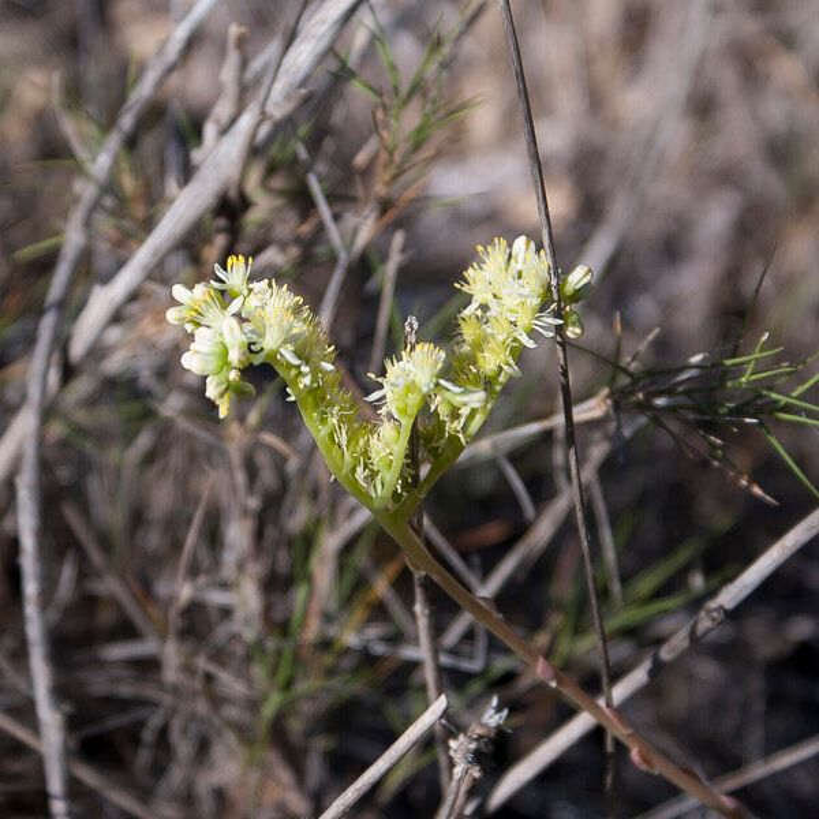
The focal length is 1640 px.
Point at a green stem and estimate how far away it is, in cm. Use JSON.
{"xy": [396, 463], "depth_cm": 23.4}
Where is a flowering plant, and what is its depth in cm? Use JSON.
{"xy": [406, 408], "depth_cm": 23.3}
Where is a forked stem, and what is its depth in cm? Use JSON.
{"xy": [552, 673], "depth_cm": 25.5}
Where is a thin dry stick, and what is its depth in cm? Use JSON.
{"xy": [425, 594], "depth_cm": 27.6}
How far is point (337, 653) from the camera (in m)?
0.364
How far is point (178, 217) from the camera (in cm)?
32.1
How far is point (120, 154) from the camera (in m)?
0.355
